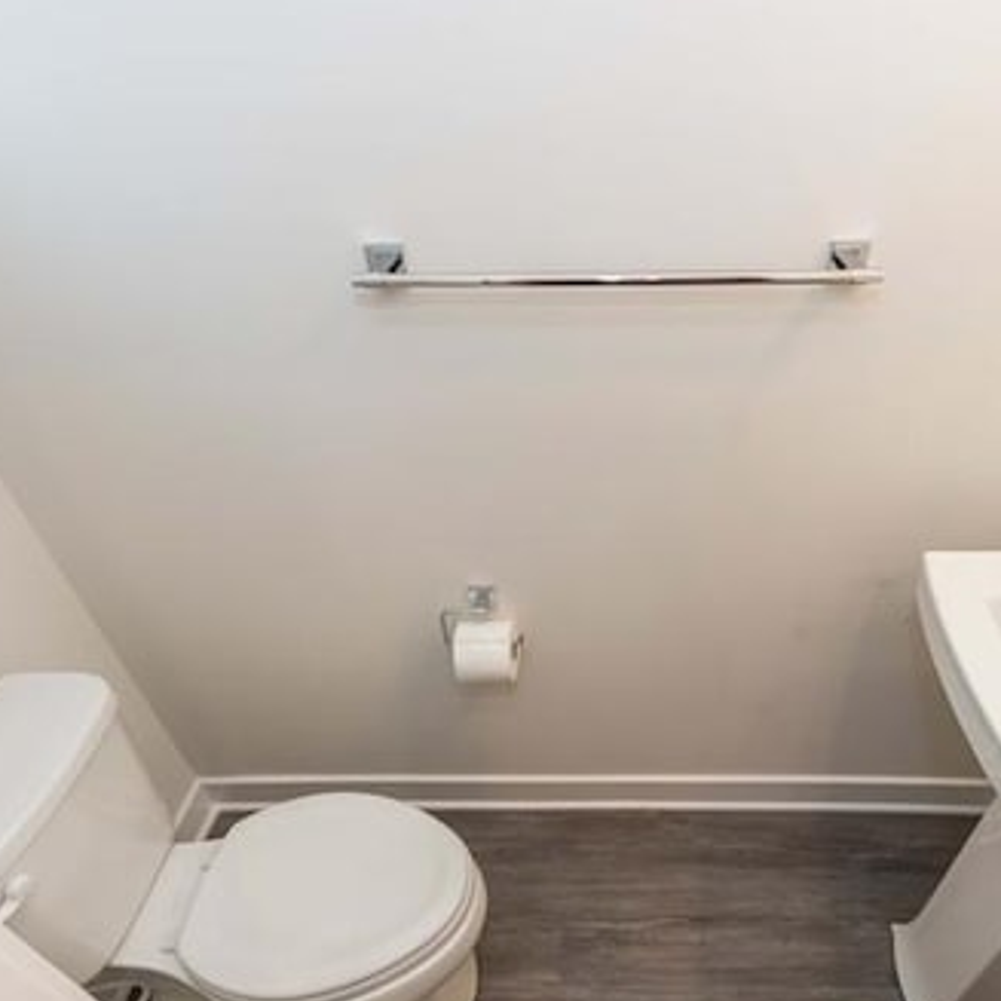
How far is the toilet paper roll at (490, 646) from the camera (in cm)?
139.3
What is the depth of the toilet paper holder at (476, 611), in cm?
142.6
